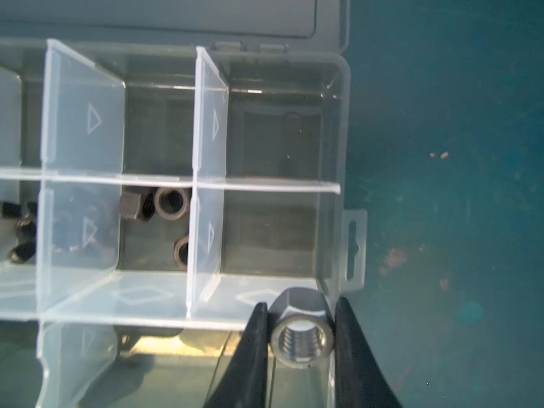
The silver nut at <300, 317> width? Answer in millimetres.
21
